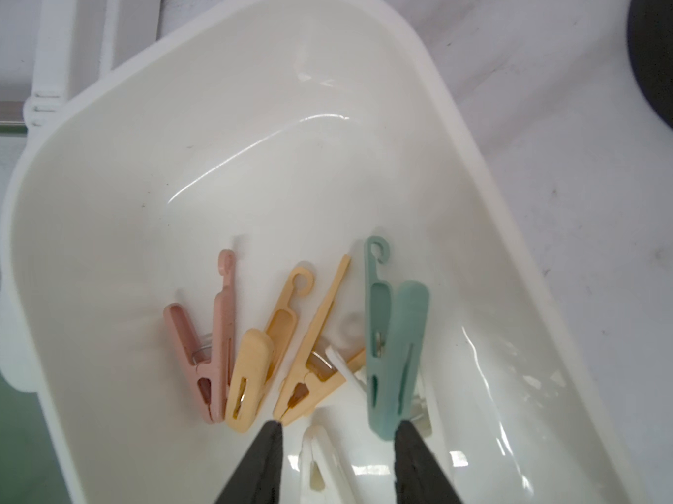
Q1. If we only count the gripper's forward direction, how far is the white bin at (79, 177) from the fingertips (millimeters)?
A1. about 68mm

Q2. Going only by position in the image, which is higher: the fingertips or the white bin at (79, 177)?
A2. the white bin at (79, 177)

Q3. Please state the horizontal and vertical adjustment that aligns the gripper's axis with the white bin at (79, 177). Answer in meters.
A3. left: 0.104m, up: 0.055m

